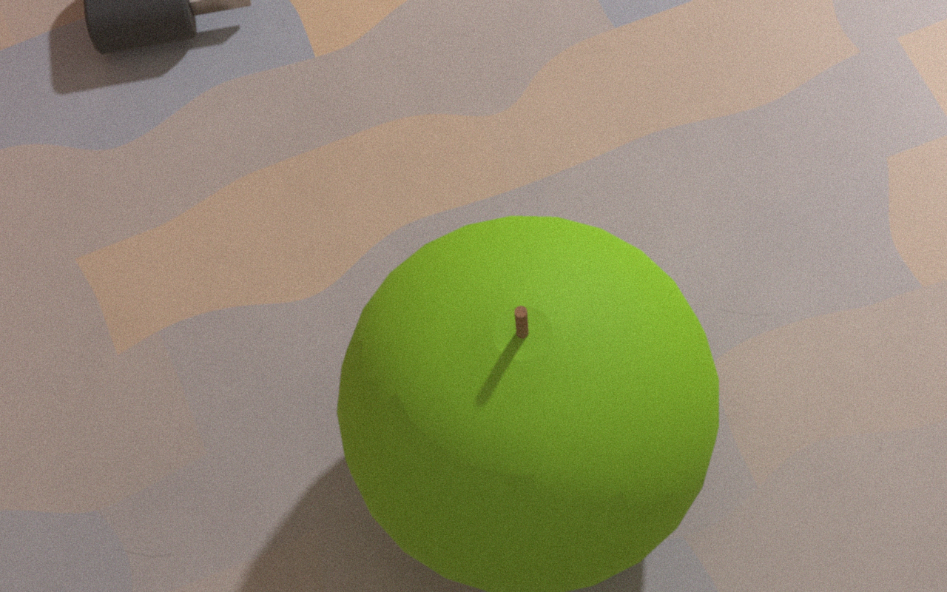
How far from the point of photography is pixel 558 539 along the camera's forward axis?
323mm

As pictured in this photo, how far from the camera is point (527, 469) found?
1.038 feet

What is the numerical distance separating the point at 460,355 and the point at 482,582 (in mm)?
51

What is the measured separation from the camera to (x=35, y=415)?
0.405m

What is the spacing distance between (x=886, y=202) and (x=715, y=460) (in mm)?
85

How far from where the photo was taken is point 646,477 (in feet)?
1.063

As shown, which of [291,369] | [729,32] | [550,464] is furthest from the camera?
[729,32]

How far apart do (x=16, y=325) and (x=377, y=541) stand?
0.112 m

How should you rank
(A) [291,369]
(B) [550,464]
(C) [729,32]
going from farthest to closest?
1. (C) [729,32]
2. (A) [291,369]
3. (B) [550,464]

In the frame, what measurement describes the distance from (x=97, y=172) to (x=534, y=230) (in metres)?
0.150

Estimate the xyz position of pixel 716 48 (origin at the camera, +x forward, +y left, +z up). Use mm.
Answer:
(439, -66, 68)

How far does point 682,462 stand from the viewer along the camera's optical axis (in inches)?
13.00

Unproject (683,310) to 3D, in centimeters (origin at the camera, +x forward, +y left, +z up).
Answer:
(34.1, -4.5, -0.3)

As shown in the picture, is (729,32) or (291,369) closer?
(291,369)

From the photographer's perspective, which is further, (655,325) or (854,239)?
(854,239)

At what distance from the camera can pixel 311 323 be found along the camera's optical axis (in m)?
0.411

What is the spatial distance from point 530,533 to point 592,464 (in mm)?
19

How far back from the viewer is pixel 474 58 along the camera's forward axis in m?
0.443

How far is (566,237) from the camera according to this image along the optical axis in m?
0.338

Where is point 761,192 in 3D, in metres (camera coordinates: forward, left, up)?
(0.420, -0.075, 0.027)

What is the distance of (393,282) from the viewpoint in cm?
34.4

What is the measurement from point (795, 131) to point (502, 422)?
0.500ft
